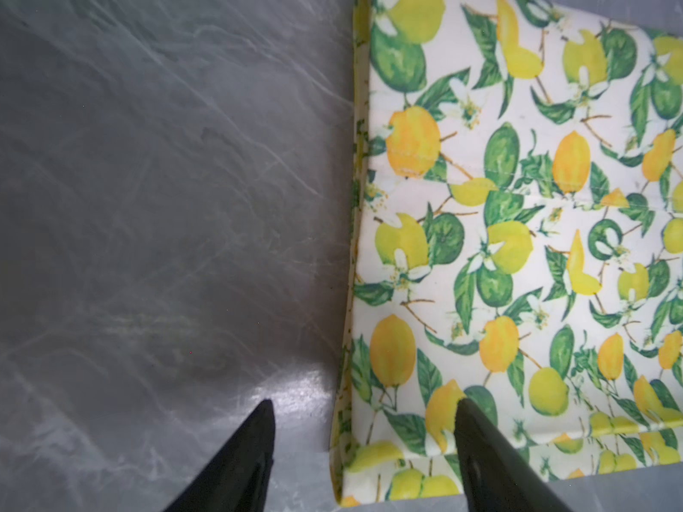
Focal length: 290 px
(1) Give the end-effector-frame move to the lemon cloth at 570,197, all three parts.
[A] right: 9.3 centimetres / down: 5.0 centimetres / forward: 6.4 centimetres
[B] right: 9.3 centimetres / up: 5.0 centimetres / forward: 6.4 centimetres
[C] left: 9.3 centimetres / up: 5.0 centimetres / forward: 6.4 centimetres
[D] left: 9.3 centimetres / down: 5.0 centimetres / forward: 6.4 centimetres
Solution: [B] right: 9.3 centimetres / up: 5.0 centimetres / forward: 6.4 centimetres
